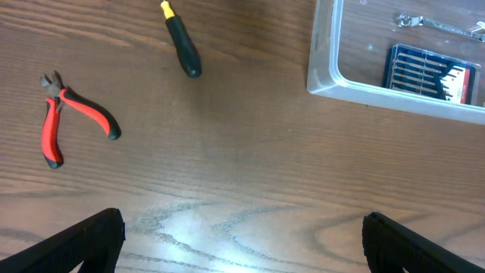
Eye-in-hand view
Operator: how should the end effector move to reach the black screwdriver seen at 183,41, relative to itself
Robot: Left by 7.5 cm, up by 4.6 cm, forward by 24.9 cm.
